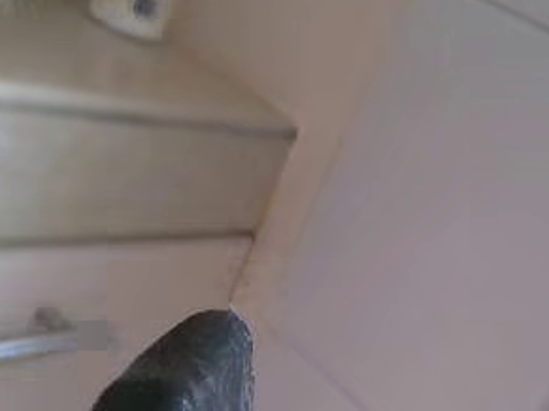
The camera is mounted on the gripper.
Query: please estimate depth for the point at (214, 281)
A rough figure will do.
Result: 21 inches
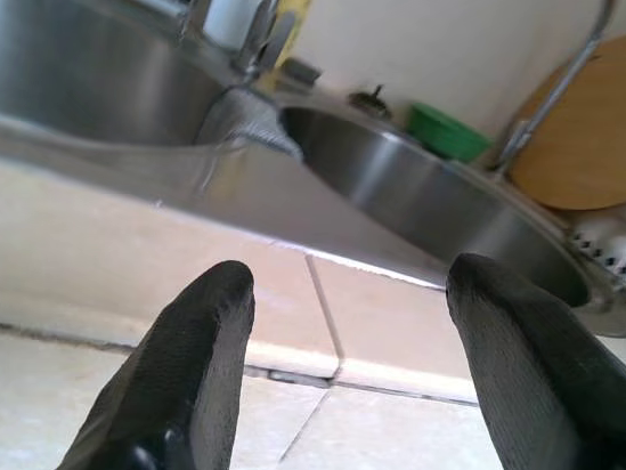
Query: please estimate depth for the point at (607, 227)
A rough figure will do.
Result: 22 inches
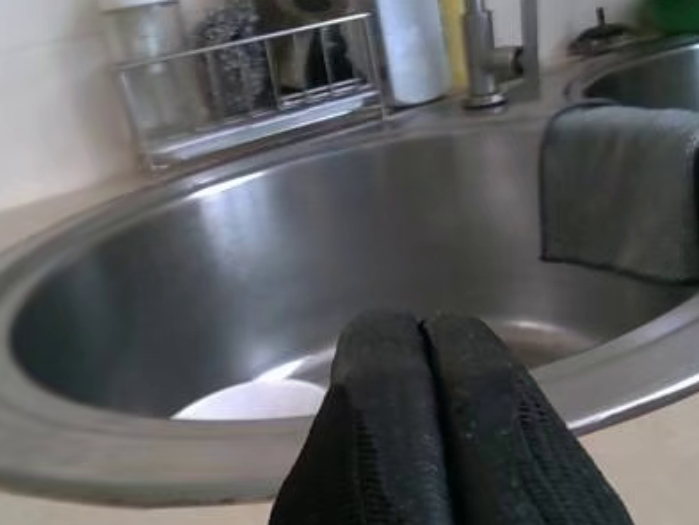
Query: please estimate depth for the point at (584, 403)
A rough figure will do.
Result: 7 inches
